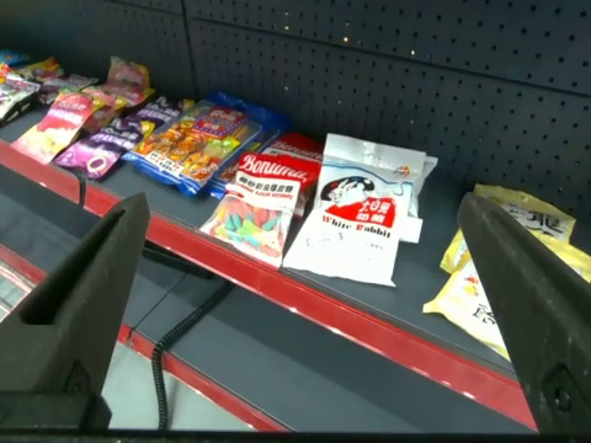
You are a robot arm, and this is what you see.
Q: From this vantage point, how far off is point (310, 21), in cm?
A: 60.5 centimeters
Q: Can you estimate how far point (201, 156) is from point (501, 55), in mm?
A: 437 millimeters
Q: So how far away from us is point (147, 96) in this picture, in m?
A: 0.817 meters
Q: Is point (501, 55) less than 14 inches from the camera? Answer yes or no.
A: No
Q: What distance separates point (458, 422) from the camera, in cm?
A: 77.8 centimeters
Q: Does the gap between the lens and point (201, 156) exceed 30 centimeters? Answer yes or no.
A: Yes
